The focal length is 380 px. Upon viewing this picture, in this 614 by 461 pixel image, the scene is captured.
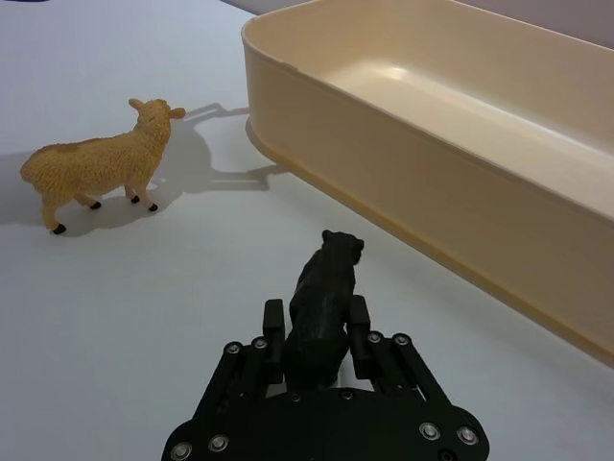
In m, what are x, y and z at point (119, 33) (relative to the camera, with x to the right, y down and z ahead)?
(-0.219, -0.229, 0.432)

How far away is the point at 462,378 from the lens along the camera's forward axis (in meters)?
0.190

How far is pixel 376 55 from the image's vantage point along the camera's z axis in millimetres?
418

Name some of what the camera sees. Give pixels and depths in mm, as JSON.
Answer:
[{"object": "black animal toy", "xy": [323, 301], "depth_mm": 160}, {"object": "tan toy", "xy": [91, 168], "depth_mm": 201}]

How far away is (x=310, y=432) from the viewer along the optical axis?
10.0 centimetres

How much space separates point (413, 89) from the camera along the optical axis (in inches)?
15.99

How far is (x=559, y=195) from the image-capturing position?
0.165 metres

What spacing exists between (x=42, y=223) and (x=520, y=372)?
0.288 metres

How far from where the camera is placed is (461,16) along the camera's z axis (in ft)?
1.204

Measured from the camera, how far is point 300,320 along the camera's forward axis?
15.6 cm

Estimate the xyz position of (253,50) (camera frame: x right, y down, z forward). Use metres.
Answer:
(-0.035, -0.116, 0.241)

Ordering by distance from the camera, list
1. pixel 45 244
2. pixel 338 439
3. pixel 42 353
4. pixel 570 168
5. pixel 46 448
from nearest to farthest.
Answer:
pixel 338 439 < pixel 46 448 < pixel 42 353 < pixel 45 244 < pixel 570 168

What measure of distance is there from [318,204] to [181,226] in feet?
0.309

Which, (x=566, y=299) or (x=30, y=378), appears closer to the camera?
(x=30, y=378)

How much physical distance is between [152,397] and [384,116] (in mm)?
179

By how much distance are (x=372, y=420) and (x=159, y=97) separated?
338 mm

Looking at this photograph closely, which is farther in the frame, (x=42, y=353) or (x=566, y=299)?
(x=566, y=299)

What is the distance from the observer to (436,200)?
214 millimetres
